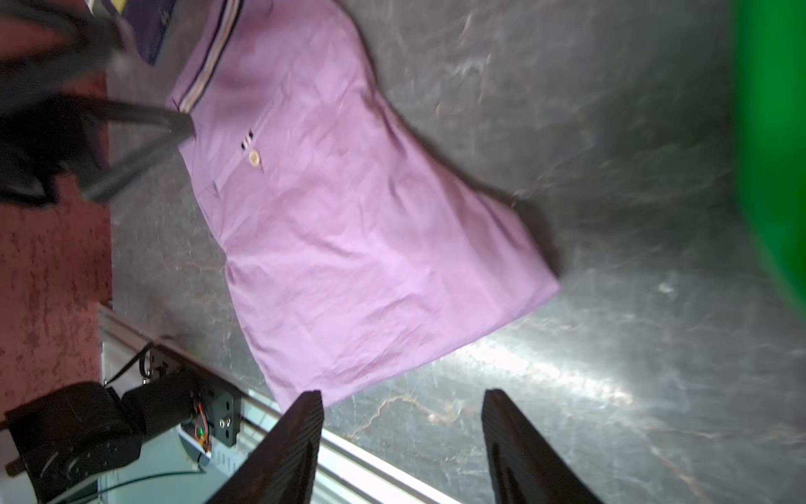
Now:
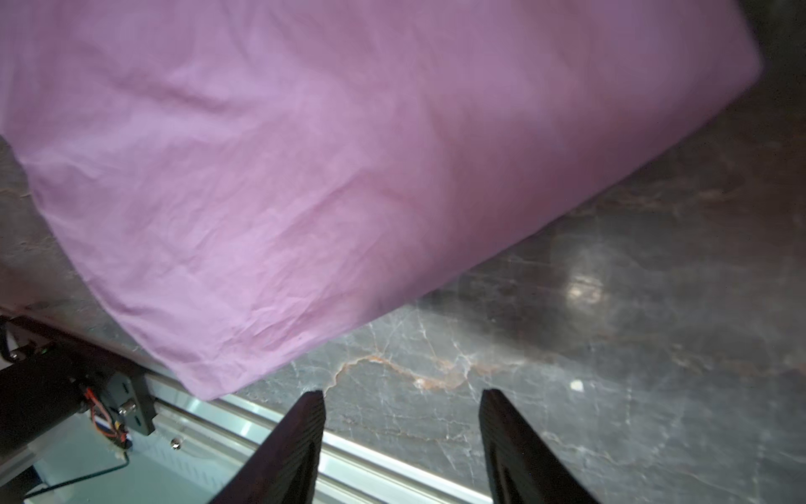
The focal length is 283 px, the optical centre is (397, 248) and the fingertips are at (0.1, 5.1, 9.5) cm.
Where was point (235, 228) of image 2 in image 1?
[341, 310]
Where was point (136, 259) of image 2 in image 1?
[276, 319]
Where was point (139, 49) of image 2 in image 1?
[315, 224]
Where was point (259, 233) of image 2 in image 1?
[353, 314]
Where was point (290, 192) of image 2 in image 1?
[374, 297]
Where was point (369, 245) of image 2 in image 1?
[411, 330]
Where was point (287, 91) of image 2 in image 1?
[382, 254]
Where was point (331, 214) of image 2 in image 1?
[393, 311]
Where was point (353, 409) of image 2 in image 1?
[388, 434]
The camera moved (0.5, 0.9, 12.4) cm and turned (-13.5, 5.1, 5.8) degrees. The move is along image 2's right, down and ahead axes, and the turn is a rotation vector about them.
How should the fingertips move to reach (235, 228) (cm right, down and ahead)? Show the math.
Same point in image 1: (341, 310)
Lens distortion: small
With the camera's turn undone = (341, 310) rotated by (13.5, -5.1, -5.8) degrees = (319, 250)
Parallax in x = 319 - 235 = 84 px
Pixels from centre = 319 - 397 = -78 px
Depth = (focal length * move right - pixels from centre * move ahead) / parallax = (283 * 0.5 - (-78) * 12.4) / 84 = (141.5 - (-967.2)) / 84 = 1108.7 / 84 = 13.2 cm
Right of the camera = (x - centre x) * depth / focal length = (235 - 397) * 13.2 / 283 = -7.6 cm
Down from the camera = (y - centre y) * depth / focal length = (228 - 248) * 13.2 / 283 = -0.9 cm
From the fingertips = (right, down, depth) - fingertips = (-7.6, -0.9, 13.2) - (0.1, 5.1, 9.5) = (-7.7, -6.0, 3.7) cm
Is that point where the fingertips would close? no
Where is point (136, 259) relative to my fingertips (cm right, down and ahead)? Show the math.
Same point in image 1: (276, 319)
Lens distortion: small
With the camera's turn undone = (276, 319) rotated by (13.5, -5.1, -5.8) degrees = (255, 266)
Parallax in x = 255 - 136 = 119 px
Pixels from centre = 255 - 397 = -142 px
Depth = (focal length * move right - pixels from centre * move ahead) / parallax = (283 * 0.5 - (-142) * 12.4) / 119 = (141.5 - (-1760.8)) / 119 = 1902.3 / 119 = 16.0 cm
Right of the camera = (x - centre x) * depth / focal length = (136 - 397) * 16.0 / 283 = -14.8 cm
Down from the camera = (y - centre y) * depth / focal length = (259 - 248) * 16.0 / 283 = 0.6 cm
From the fingertips = (right, down, depth) - fingertips = (-14.8, 0.6, 16.0) - (0.1, 5.1, 9.5) = (-14.9, -4.5, 6.5) cm
Is that point where the fingertips would close? no
